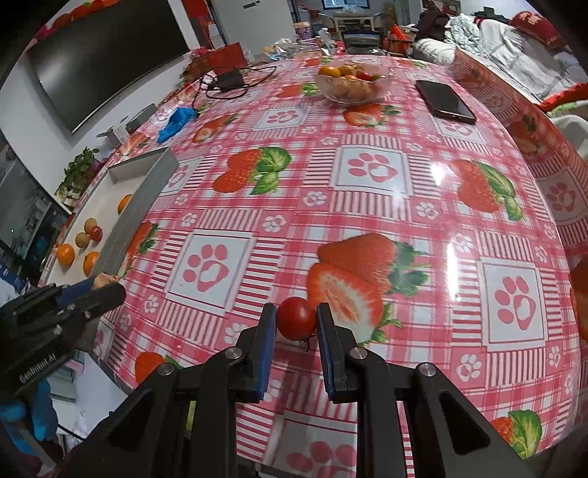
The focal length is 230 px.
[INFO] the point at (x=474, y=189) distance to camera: 16.3 cm
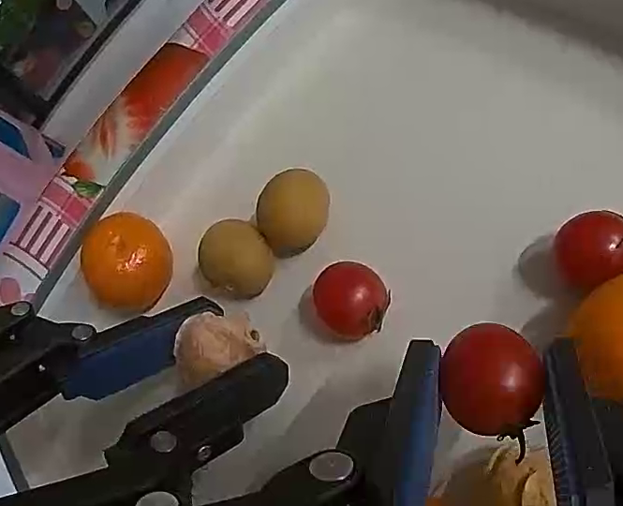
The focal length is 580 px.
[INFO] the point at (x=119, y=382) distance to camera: 17.2 cm
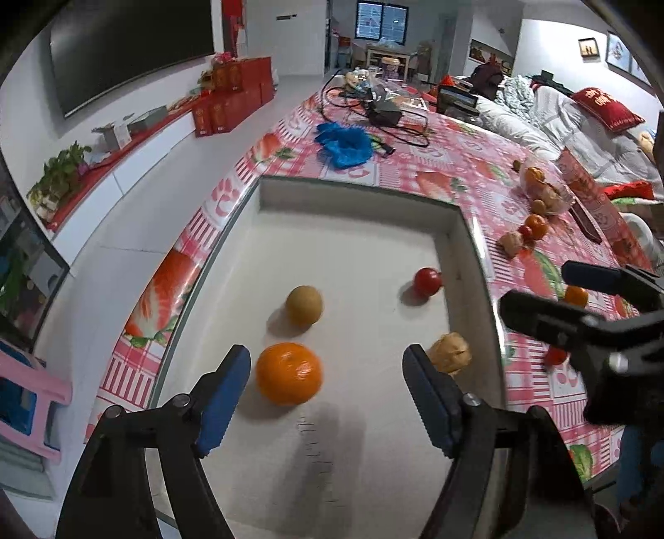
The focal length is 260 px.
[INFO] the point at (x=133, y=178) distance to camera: 115.4 cm
